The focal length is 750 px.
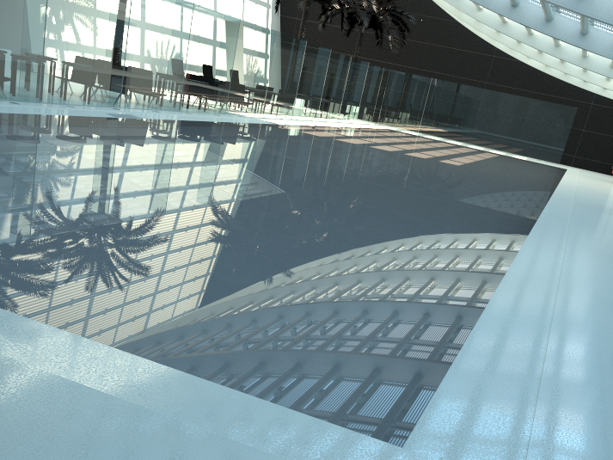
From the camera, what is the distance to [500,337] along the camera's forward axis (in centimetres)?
569

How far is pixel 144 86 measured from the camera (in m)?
18.8

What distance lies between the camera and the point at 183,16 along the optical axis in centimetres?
1983

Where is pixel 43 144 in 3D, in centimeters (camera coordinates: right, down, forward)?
(-357, -113, 1045)

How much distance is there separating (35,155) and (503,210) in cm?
846

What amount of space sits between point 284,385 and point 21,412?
143 cm

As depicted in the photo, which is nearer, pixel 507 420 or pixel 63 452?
pixel 63 452

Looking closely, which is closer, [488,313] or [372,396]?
[372,396]

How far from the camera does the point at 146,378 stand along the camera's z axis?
11.9 ft

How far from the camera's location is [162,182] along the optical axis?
945 centimetres

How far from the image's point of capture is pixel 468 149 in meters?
35.2

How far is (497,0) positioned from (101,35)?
10.5 meters

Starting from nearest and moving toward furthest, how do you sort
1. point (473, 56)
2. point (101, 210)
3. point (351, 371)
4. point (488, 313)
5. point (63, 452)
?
1. point (63, 452)
2. point (351, 371)
3. point (488, 313)
4. point (101, 210)
5. point (473, 56)

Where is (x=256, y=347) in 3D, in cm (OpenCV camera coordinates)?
(-30, 69, 441)

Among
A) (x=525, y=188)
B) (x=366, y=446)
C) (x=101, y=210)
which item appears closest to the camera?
(x=366, y=446)

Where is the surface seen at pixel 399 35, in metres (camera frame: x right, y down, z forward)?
(4.69, -9.66, 40.93)

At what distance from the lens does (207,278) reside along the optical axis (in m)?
5.67

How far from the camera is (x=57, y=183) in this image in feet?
26.4

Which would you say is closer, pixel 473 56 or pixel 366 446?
pixel 366 446

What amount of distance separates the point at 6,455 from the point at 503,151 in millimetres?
37711

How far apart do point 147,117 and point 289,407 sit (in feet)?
48.4

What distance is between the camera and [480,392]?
441cm

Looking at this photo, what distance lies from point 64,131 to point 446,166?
1253cm
